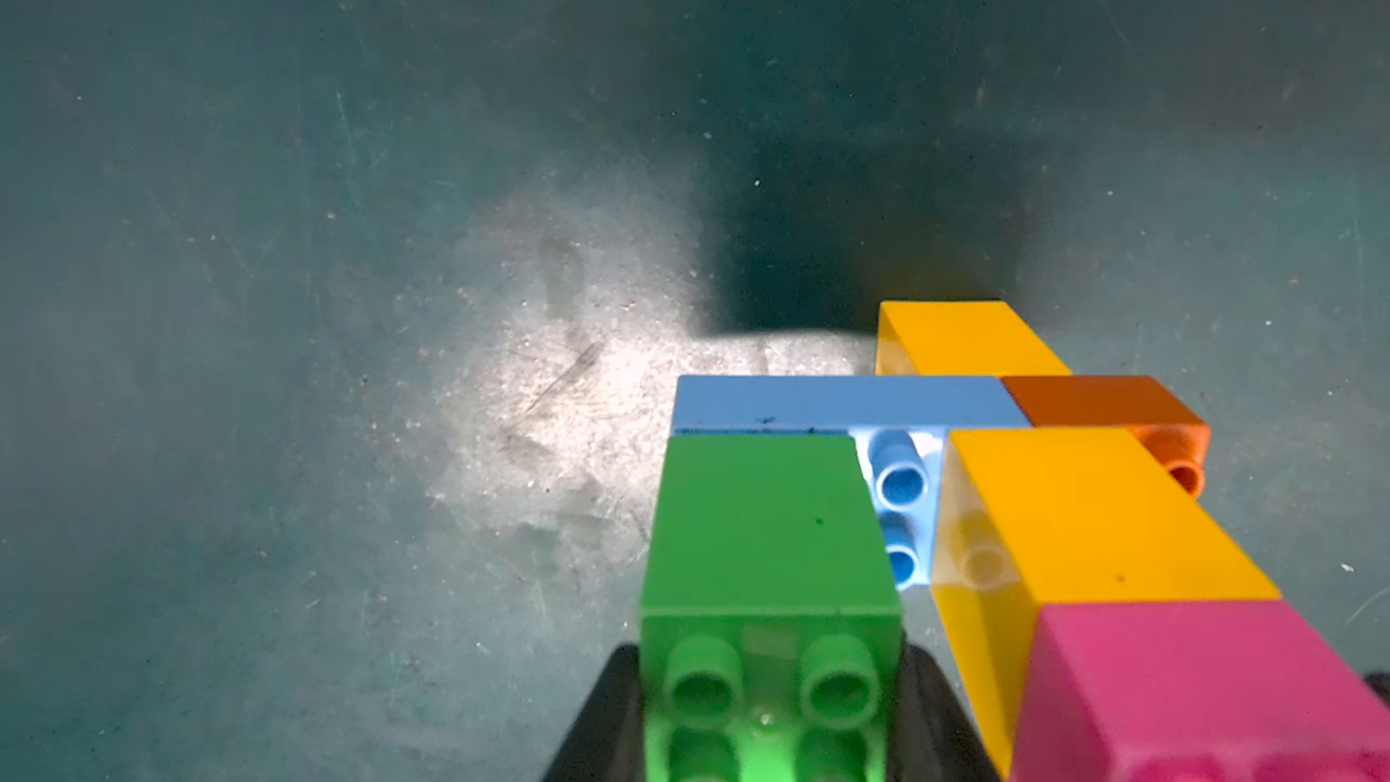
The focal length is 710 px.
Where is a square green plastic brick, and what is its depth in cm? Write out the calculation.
Location: (769, 602)
Endpoints: (641, 635), (900, 635)
Apparent size = 900 - 641 = 259 px
True size ≈ 3.1 cm
Depth = focal length · true size / apparent size = 710 · 3.1 / 259 = 8.5 cm
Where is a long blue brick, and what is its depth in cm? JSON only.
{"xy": [895, 413], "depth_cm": 12.2}
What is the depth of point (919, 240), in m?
0.166
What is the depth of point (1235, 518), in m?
0.196
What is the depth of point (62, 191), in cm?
15.2
